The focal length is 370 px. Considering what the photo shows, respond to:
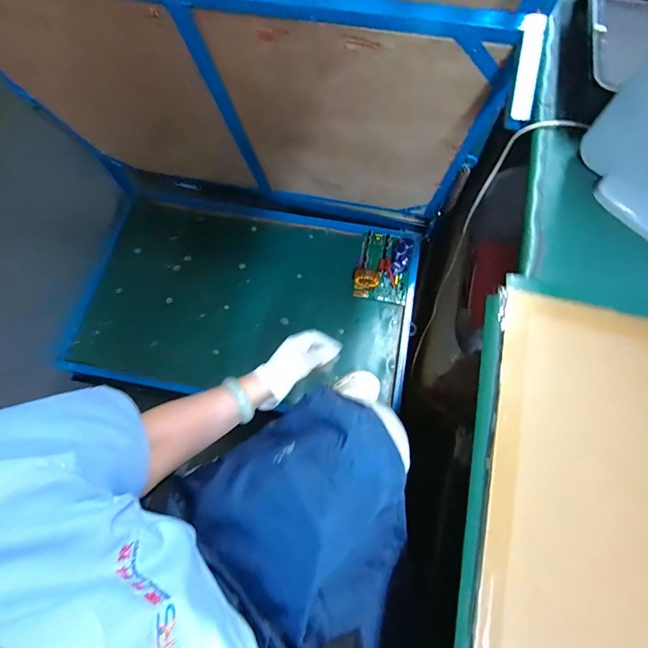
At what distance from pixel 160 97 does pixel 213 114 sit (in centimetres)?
10.2

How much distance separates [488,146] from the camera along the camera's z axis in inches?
26.10

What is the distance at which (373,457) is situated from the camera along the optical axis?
0.415 m

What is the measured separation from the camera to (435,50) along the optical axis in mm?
461

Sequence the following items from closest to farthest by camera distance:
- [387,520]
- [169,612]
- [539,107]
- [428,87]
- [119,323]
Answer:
1. [169,612]
2. [387,520]
3. [428,87]
4. [539,107]
5. [119,323]

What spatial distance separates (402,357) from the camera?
946 millimetres

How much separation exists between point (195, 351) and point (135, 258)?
0.333m

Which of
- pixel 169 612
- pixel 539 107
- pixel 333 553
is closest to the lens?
pixel 169 612

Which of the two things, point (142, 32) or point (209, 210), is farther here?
point (209, 210)

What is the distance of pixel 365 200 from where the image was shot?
3.106 ft

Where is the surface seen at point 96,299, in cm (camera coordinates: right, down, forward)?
(-60.6, -6.5, 100.0)

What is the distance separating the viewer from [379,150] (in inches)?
27.15

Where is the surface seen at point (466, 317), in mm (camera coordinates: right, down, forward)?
(295, -14, 775)

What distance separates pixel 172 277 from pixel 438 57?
0.806m

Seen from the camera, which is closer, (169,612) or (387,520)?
(169,612)

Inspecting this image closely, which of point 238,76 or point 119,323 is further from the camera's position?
point 119,323

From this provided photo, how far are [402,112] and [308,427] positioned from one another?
48.2 cm

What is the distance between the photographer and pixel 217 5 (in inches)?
17.32

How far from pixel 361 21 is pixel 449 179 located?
368mm

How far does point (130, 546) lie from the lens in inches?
10.86

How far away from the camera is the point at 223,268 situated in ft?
3.360

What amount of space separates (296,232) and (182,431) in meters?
0.718

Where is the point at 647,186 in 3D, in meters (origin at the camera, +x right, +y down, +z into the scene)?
(0.420, -0.179, 0.486)
